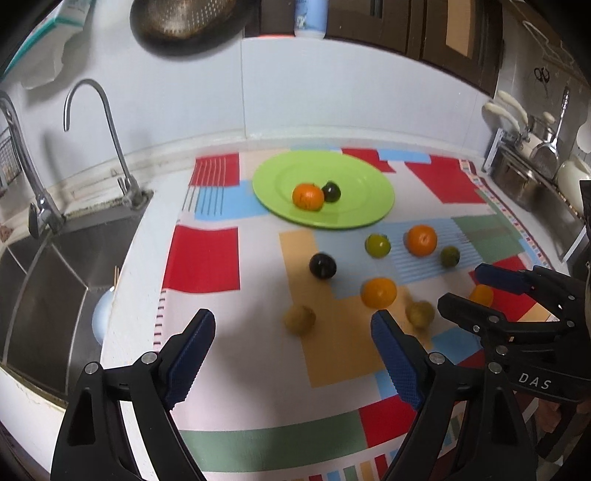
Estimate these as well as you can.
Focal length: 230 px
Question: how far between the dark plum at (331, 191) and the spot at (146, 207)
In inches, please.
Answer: 12.1 inches

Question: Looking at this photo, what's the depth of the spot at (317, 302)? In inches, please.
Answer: 8.4 inches

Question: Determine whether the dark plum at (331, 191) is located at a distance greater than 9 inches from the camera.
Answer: Yes

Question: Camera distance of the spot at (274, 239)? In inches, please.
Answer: 10.6 inches

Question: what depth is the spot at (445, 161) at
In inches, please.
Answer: 17.9 inches

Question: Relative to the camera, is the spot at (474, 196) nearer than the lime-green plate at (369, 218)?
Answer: No

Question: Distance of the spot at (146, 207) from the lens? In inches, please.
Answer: 12.9 inches

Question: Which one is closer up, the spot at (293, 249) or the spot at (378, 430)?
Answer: The spot at (378, 430)

